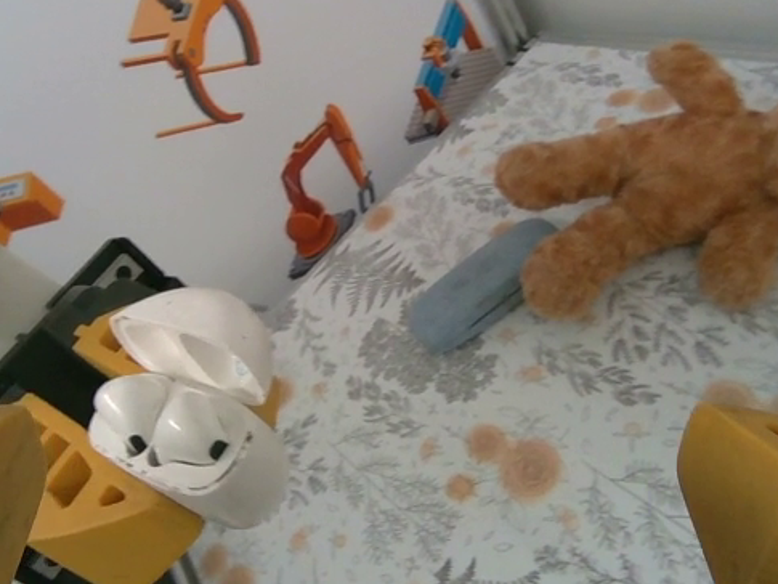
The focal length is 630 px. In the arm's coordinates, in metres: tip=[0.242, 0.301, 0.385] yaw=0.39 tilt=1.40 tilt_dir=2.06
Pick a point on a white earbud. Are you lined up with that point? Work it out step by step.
White earbud: pixel (129, 401)
Spot straight below the gripper: below the picture
Offset right in the picture: about -0.059 m
Offset up in the picture: about 0.028 m
Picture right, in the arm's axes = (cos(yaw), sin(yaw)) = (cos(0.39), sin(0.39)) = (0.925, 0.380)
Picture up, in the arm's axes = (-sin(yaw), cos(yaw)) = (-0.380, 0.925)
Move = offset right * picture right + offset up * picture up = -0.059 * (0.925, 0.380) + 0.028 * (-0.380, 0.925) = (-0.065, 0.003) m
New position = tip + move = (0.242, 0.301) + (-0.065, 0.003) = (0.177, 0.304) m
Distance to move = sqrt((-0.065)^2 + 0.003^2) = 0.065 m
Lined up (within 0.02 m)? 0.065 >= 0.02, so no
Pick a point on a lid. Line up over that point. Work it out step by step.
Lid: pixel (193, 336)
Spot straight below the gripper: below the picture
Offset right in the picture: about -0.040 m
Offset up in the picture: about 0.036 m
Picture right, in the arm's axes = (cos(yaw), sin(yaw)) = (cos(0.39), sin(0.39)) = (0.925, 0.380)
Picture up, in the arm's axes = (-sin(yaw), cos(yaw)) = (-0.380, 0.925)
Move = offset right * picture right + offset up * picture up = -0.040 * (0.925, 0.380) + 0.036 * (-0.380, 0.925) = (-0.051, 0.018) m
New position = tip + move = (0.242, 0.301) + (-0.051, 0.018) = (0.191, 0.319) m
Distance to move = sqrt((-0.051)^2 + 0.018^2) = 0.054 m
Already lined up (within 0.02 m)? 0.054 >= 0.02, so no
